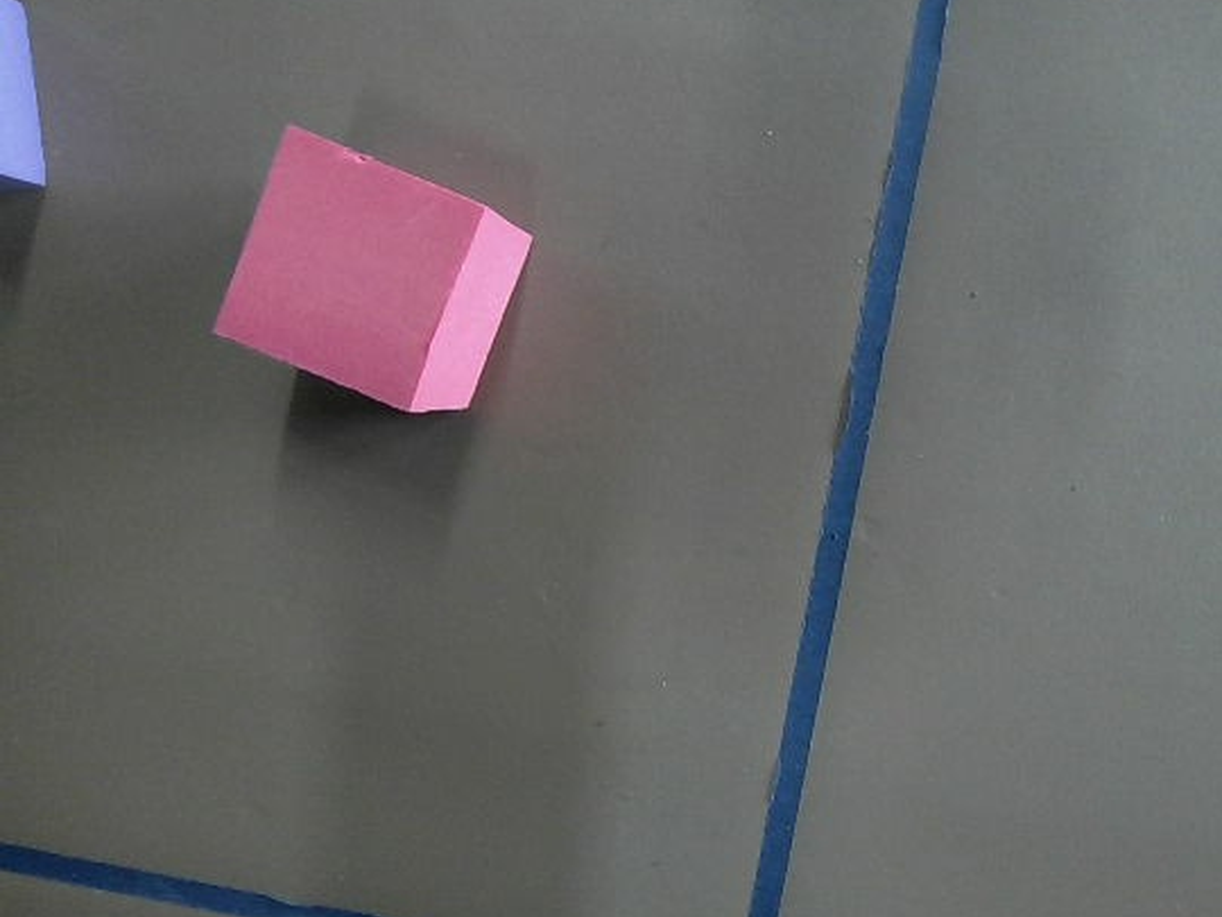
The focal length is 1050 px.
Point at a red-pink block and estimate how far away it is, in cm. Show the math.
Pixel: (374, 279)
Edge pixels: (252, 229), (495, 328)
Span in the image = √((495 − 252)² + (328 − 229)²) = 262 px
Physical span ≈ 7.5 cm
Depth = focal length × physical span ÷ span in the image = 1050 × 7.5 ÷ 262 = 30.1 cm
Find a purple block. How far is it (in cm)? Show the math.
Pixel: (23, 159)
Edge pixels: (22, 7), (22, 184)
Span in the image = 184 − 7 = 177 px
Physical span ≈ 6.1 cm
Depth = focal length × physical span ÷ span in the image = 1050 × 6.1 ÷ 177 = 36.2 cm
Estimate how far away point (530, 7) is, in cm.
34.0
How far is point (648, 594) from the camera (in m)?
0.353
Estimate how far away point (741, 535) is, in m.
0.351
